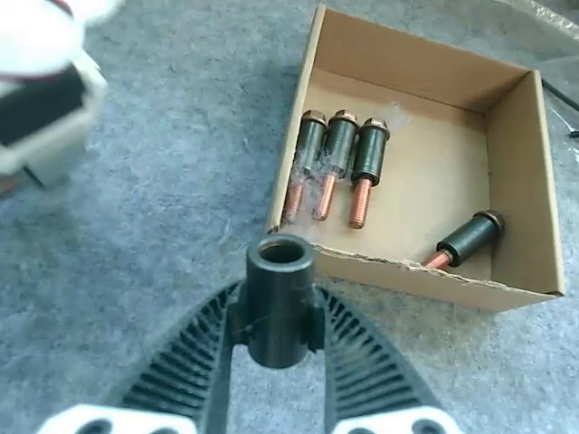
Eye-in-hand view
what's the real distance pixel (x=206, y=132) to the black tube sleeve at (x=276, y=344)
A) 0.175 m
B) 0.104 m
A
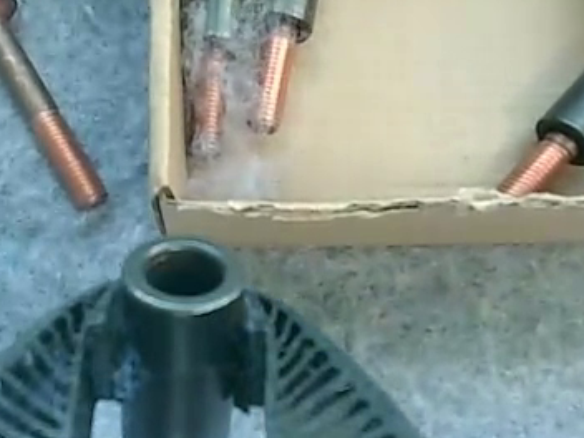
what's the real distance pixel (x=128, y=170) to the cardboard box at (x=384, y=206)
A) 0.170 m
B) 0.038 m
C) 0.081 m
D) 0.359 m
C
